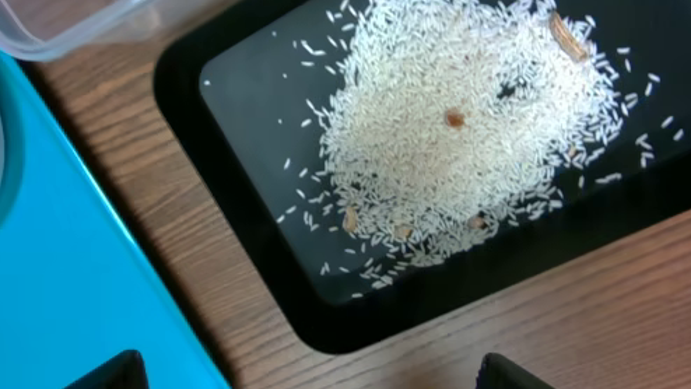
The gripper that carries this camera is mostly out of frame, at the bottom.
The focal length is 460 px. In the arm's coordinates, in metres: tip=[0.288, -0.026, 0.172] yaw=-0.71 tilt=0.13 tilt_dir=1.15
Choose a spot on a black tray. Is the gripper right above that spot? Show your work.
Black tray: at (227, 56)
Going straight down, the gripper lands at: (322, 177)
Error right in the image ≈ -0.054 m
Error up in the image ≈ 0.067 m
Image right, in the arm's axes = (cos(yaw), sin(yaw)) = (cos(-0.71), sin(-0.71)) = (0.758, -0.652)
Image up, in the arm's axes = (-sin(yaw), cos(yaw)) = (0.652, 0.758)
Move = error right * image right + error up * image up = -0.054 * (0.758, -0.652) + 0.067 * (0.652, 0.758) = (0.003, 0.086) m
New position = tip + move = (0.288, -0.026) + (0.003, 0.086) = (0.291, 0.060) m
Distance to move = sqrt(0.003^2 + 0.086^2) = 0.086 m
Lined up (within 0.02 m)? 0.086 >= 0.02, so no
